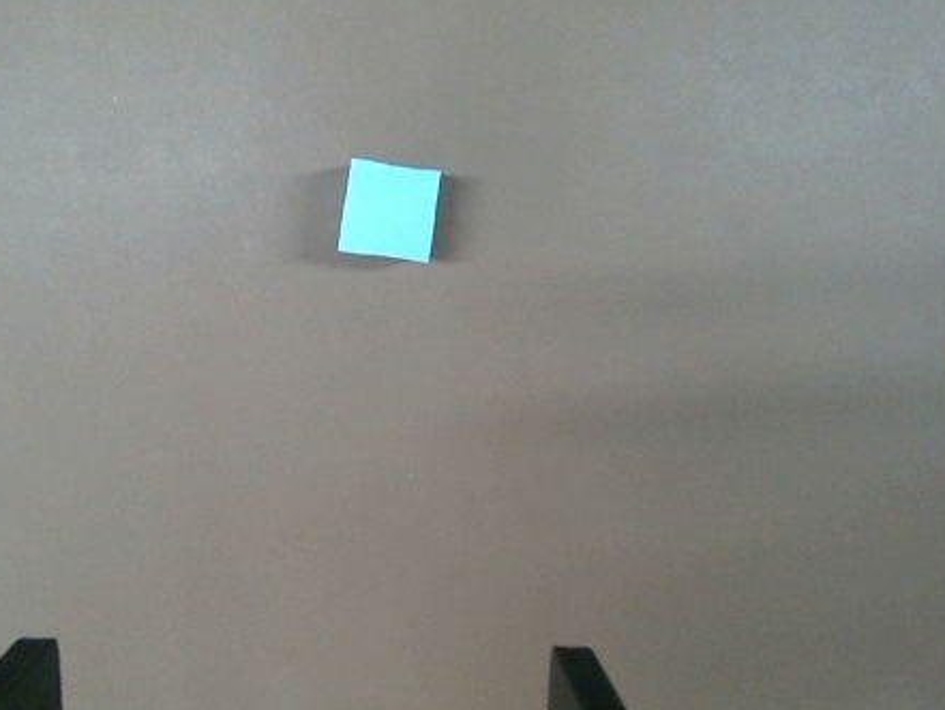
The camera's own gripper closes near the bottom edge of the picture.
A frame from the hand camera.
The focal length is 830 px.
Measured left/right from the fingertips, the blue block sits 0.031 metres to the right.
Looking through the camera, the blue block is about 0.534 metres away.
